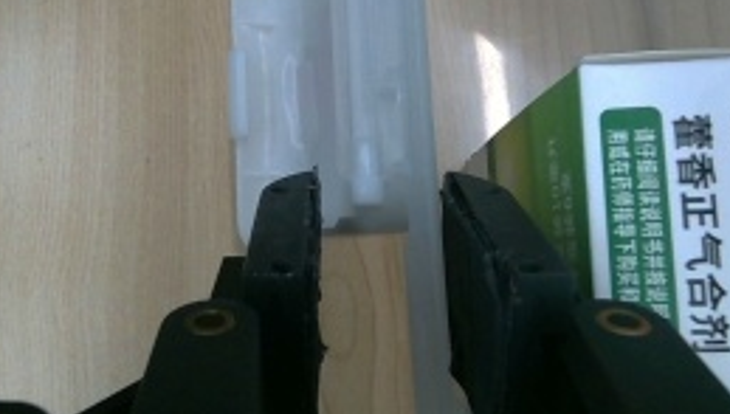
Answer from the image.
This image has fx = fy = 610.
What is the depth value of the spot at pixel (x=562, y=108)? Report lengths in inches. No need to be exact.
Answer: Depth: 4 inches.
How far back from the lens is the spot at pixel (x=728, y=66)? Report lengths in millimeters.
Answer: Roughly 92 millimeters from the viewpoint.
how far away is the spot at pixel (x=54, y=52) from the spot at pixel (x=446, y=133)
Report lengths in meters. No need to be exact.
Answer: About 0.13 meters.
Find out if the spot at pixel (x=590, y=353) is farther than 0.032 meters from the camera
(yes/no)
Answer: yes
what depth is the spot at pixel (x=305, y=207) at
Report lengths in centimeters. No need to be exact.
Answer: Looks like 9 centimeters.
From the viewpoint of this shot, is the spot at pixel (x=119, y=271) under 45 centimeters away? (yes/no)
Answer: yes
